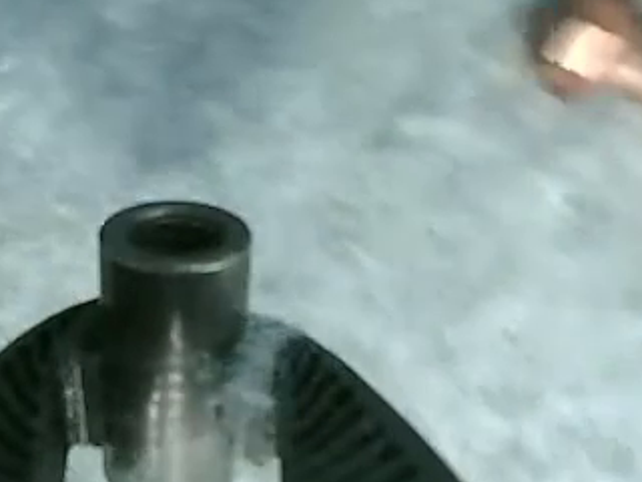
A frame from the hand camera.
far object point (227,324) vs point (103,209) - point (103,209)
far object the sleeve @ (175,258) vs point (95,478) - point (95,478)
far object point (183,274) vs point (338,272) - point (338,272)
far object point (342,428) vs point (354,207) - point (354,207)
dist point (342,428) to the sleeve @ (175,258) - 1.1 inches
